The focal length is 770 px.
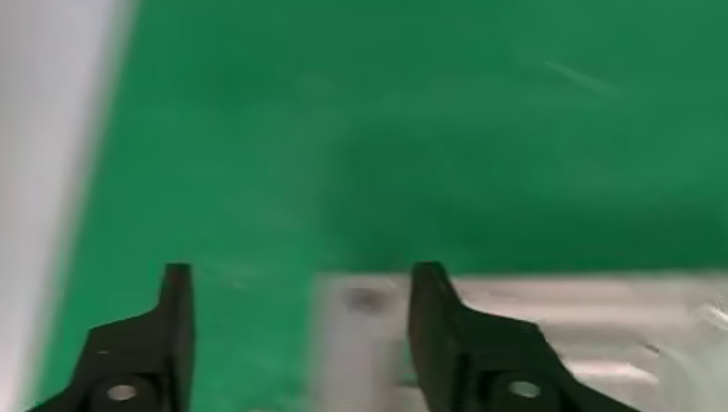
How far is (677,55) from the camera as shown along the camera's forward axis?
0.867 feet

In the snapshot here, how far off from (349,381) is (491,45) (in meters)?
0.128

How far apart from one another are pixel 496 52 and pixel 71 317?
17.3 cm

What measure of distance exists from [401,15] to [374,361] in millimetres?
133

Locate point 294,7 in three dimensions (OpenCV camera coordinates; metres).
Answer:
(-0.028, -0.076, 0.304)

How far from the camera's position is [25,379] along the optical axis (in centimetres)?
24.9

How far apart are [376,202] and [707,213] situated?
0.096 m

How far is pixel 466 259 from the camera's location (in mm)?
242

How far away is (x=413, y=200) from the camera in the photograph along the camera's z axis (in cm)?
25.5

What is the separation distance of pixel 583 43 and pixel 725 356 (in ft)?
0.369

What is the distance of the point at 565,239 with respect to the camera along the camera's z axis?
0.786 feet

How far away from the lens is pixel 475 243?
9.61 inches

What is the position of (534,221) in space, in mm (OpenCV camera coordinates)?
(50, 5, 244)

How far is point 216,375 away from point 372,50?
13.0 centimetres

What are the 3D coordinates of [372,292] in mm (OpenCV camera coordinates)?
(2, 27, 238)

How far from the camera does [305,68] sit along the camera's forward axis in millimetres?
290

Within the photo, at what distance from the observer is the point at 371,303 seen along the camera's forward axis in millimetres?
236

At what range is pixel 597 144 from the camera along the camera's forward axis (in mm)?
253
